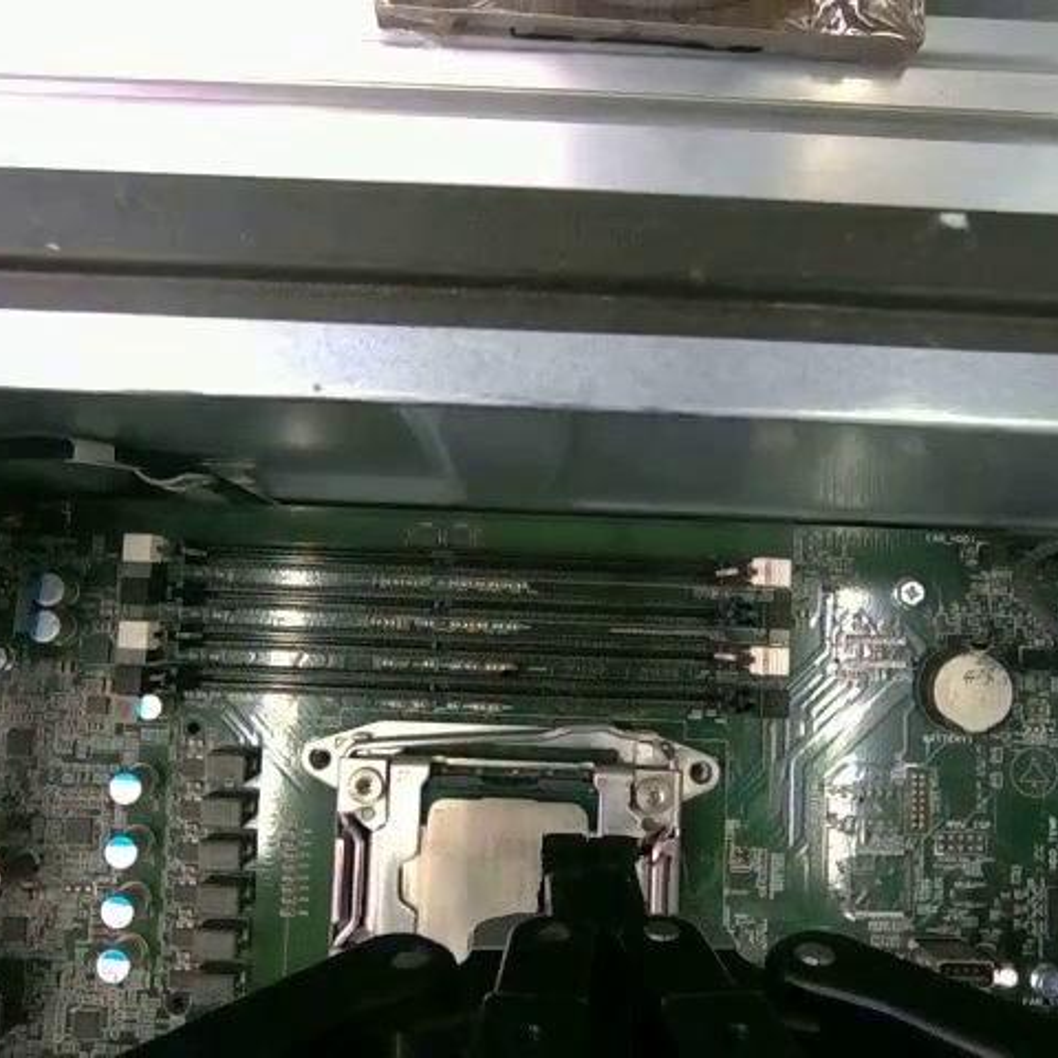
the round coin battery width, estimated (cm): 2.3
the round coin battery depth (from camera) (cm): 21.3
